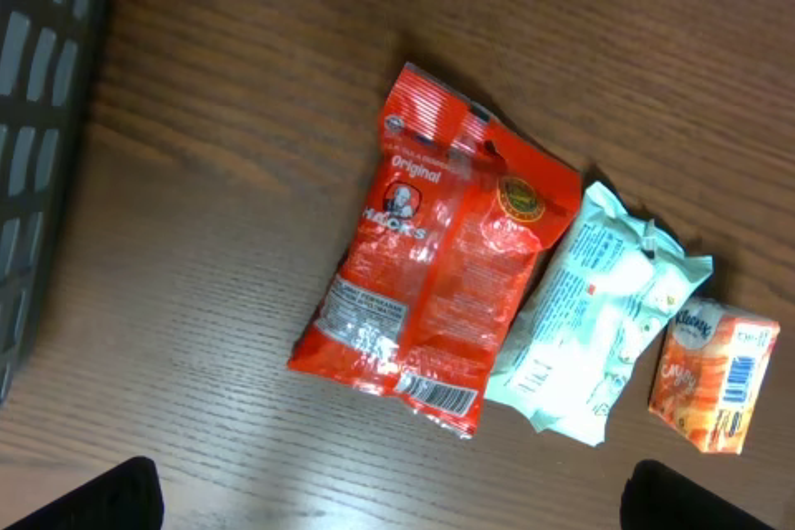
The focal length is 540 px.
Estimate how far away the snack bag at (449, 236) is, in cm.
27.5
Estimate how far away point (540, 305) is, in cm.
28.7
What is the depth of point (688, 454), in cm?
33.9
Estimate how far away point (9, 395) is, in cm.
29.5
